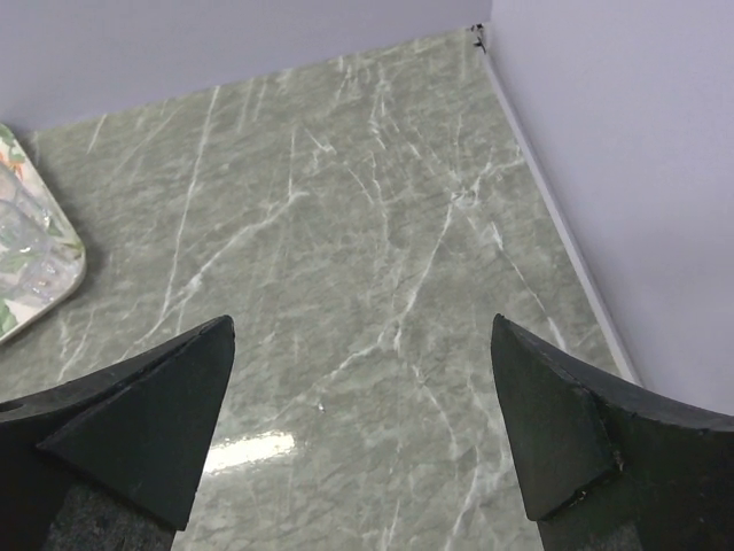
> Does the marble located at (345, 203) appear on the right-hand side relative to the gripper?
no
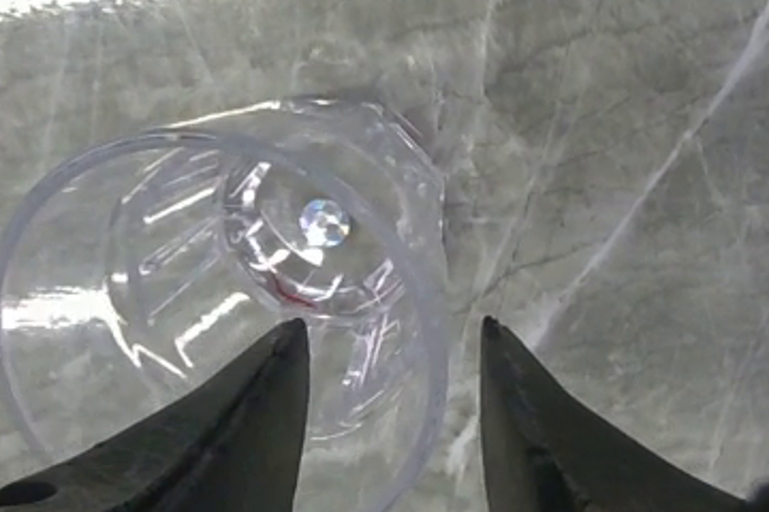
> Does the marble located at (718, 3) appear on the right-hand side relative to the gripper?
yes
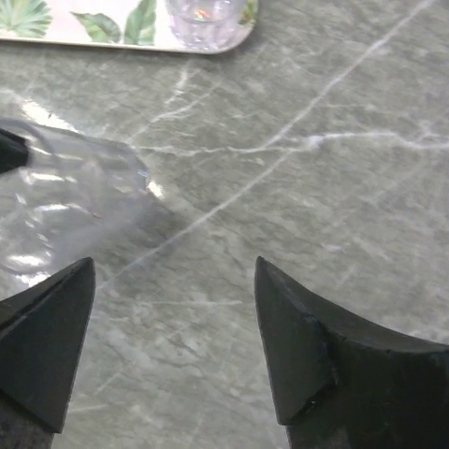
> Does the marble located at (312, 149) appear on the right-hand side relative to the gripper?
yes
